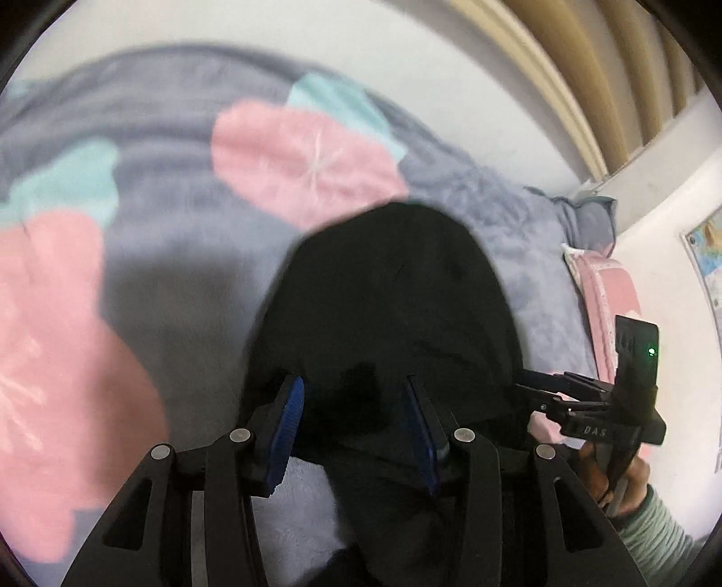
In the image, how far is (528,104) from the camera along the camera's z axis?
35.3cm

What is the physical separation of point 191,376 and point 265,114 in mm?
244

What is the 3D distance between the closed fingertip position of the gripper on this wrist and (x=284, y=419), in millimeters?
52

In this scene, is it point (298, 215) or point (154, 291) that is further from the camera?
point (298, 215)

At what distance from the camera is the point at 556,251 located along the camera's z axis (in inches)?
21.08

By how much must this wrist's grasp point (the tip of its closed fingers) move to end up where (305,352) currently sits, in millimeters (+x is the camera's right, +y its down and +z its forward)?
(-30, -4, 27)

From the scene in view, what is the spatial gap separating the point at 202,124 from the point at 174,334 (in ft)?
0.618

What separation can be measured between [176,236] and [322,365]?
0.129 m

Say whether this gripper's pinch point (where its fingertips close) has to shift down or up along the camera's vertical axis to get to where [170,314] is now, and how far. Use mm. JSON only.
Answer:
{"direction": "up", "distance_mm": 26}

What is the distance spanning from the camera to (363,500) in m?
0.140

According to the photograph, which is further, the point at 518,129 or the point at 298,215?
the point at 518,129

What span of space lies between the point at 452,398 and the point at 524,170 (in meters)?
0.616

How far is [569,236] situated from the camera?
0.602 m

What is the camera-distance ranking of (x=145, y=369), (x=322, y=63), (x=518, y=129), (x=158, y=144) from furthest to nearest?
1. (x=518, y=129)
2. (x=322, y=63)
3. (x=158, y=144)
4. (x=145, y=369)

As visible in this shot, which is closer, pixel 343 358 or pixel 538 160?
pixel 343 358

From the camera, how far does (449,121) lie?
0.395 meters

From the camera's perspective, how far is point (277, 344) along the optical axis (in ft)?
0.512

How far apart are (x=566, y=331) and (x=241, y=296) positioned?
1.799 ft

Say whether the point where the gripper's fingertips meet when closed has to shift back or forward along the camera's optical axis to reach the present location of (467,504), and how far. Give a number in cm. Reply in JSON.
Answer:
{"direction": "back", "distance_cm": 8.4}

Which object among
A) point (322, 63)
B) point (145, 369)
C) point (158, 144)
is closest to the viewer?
point (145, 369)

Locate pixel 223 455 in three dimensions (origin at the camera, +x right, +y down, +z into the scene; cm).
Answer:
(-3.8, 4.4, 6.3)

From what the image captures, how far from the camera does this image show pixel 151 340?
0.125m

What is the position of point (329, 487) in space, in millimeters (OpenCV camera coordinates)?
(-18, 120, 148)

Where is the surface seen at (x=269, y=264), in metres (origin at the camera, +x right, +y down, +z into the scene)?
(-0.060, -0.025, 0.185)

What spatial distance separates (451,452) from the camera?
7.1 centimetres

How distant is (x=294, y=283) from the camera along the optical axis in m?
0.178

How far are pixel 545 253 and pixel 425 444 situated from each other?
23.33 inches
